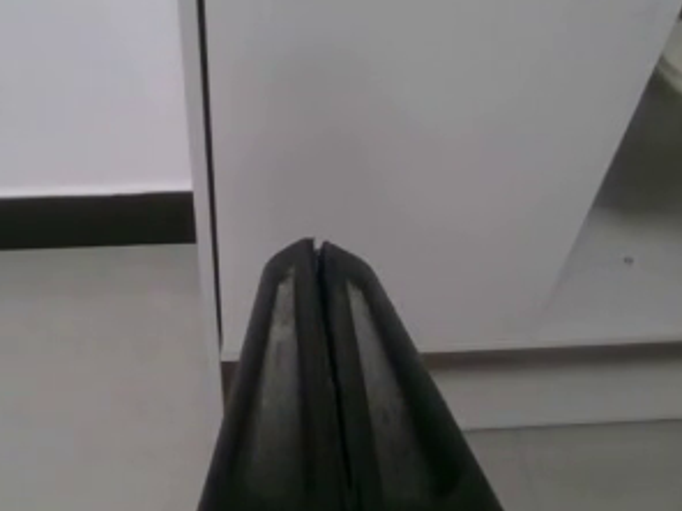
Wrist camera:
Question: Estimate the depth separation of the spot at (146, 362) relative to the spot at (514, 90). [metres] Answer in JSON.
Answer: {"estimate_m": 0.230}

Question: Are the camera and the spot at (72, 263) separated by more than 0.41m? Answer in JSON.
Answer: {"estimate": true}

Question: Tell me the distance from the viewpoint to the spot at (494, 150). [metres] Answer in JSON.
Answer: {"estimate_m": 0.365}

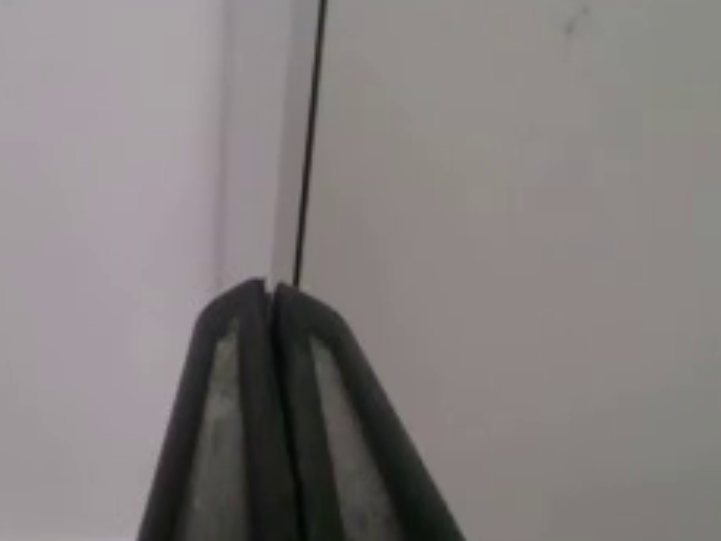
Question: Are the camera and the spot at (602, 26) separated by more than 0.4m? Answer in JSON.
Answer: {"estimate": false}

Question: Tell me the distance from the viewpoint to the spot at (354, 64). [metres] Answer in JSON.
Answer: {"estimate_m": 0.287}

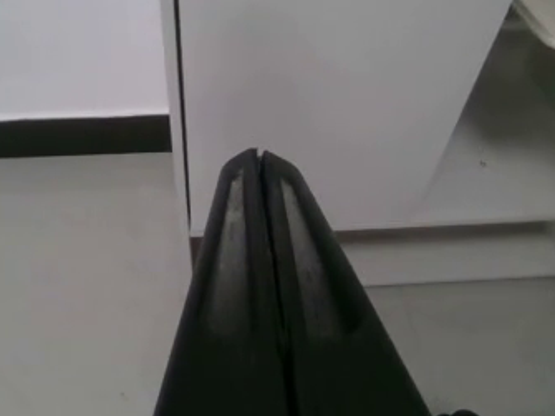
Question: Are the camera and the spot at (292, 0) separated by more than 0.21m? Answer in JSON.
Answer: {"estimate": true}

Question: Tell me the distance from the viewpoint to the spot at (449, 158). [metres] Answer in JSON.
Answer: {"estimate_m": 0.535}

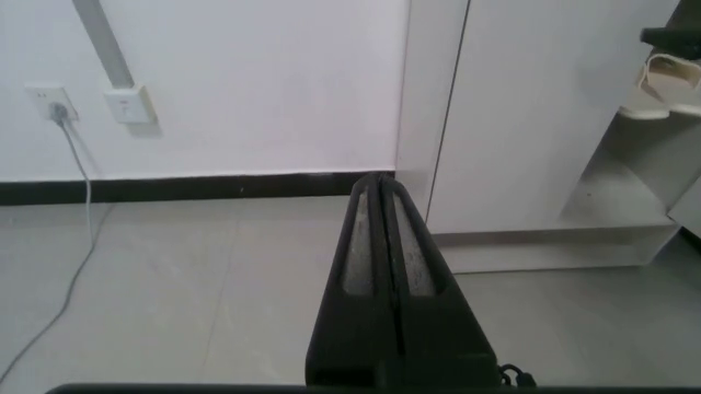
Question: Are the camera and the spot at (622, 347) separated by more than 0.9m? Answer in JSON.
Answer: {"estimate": false}

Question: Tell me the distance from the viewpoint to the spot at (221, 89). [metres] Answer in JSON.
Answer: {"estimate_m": 0.590}

